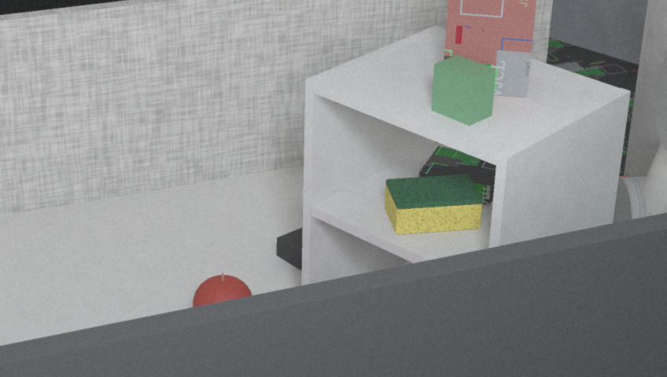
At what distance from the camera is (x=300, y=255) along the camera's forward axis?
6.067 feet

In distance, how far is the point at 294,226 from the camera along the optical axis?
1963 mm

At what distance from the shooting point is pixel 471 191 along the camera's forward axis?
5.312 feet

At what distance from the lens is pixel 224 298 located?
1.686 metres

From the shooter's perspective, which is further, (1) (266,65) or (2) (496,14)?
(1) (266,65)

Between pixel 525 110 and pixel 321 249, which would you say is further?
pixel 321 249

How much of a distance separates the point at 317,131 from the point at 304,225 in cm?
12.4

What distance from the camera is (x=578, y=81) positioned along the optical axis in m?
1.610

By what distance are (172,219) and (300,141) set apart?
24.8 centimetres

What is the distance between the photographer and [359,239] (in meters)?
1.758

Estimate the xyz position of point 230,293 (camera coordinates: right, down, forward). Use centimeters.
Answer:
(-12.2, 12.5, 169.0)

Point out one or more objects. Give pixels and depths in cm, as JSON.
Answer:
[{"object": "sponge", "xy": [432, 204], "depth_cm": 159.3}]

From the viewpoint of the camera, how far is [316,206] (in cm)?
165.8

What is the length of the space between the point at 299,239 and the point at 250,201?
6.87 inches

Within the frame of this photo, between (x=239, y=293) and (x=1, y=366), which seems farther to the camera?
(x=239, y=293)

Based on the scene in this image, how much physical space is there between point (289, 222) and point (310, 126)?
380 mm

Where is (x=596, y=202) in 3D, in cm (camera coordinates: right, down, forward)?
(29.9, 1.6, 161.7)

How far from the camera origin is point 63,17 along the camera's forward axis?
6.148 feet
